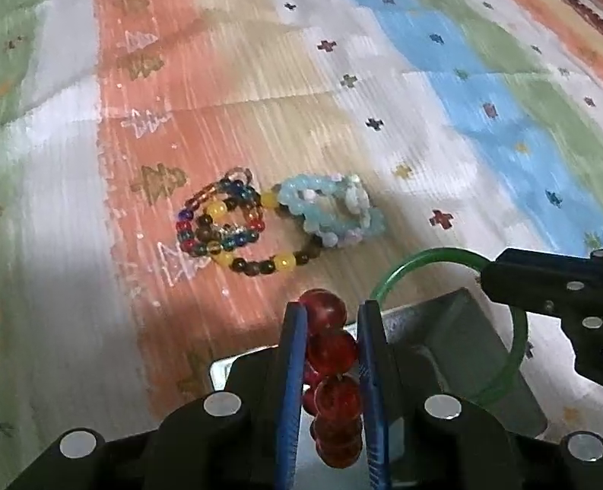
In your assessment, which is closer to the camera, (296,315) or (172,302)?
(296,315)

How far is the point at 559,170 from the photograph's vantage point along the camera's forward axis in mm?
408

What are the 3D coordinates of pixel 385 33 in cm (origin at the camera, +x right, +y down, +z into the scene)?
(9.1, -23.4, 47.5)

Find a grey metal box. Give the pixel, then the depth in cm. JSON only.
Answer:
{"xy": [445, 335], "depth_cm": 25.5}

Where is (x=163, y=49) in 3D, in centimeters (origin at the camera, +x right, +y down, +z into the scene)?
(-13.5, -18.3, 40.4)

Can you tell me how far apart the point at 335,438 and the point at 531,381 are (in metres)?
0.201

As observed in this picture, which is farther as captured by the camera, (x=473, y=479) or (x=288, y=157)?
(x=288, y=157)

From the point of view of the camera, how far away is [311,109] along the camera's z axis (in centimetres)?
39.6

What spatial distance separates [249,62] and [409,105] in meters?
0.157

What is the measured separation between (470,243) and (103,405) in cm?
27.2

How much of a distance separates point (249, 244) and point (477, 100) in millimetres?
294

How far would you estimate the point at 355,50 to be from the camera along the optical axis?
1.471ft

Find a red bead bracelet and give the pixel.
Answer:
(332,373)

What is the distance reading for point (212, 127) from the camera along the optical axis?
1.203ft

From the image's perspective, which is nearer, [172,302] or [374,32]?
[172,302]

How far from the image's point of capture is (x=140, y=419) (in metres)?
0.233

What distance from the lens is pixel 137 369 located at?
249 millimetres

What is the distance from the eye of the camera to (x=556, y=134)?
1.444ft

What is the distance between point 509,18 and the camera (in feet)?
1.945
